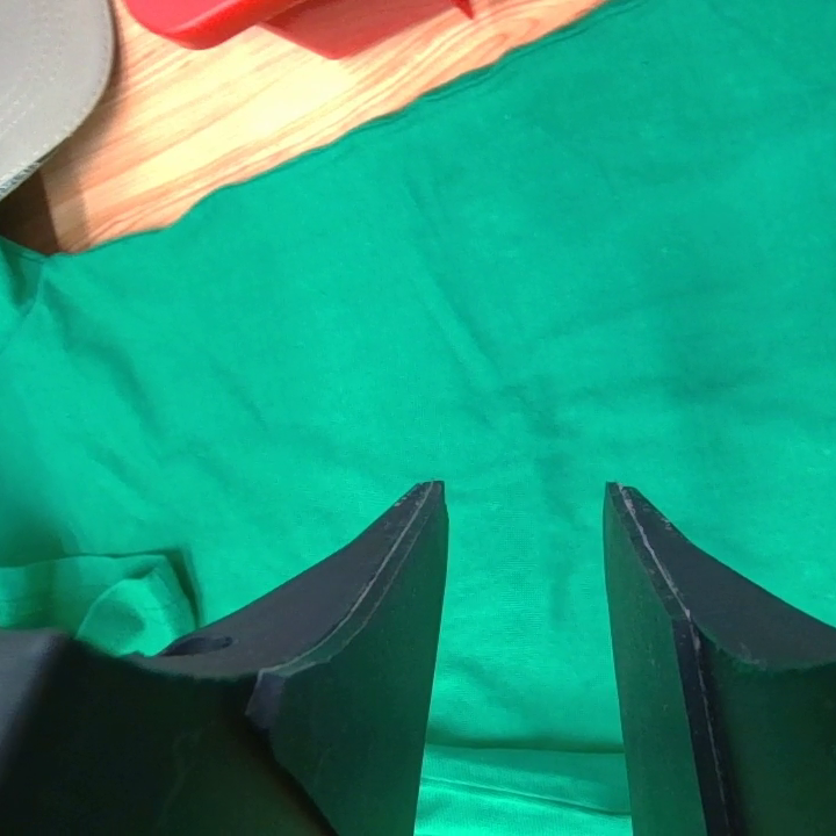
Query: Quick one, camera's view: which side of the tan baseball cap at (x=0, y=62) is farther from the gripper, right or left?
Result: left
Query: From the wrist camera's view, if the gripper slides left, is it moving away from or toward the tan baseball cap at (x=0, y=62)?
Result: toward
Query: If the centre marker had to be moved to sit on the green cloth at (x=809, y=265), should the marker go left or right?
Result: right
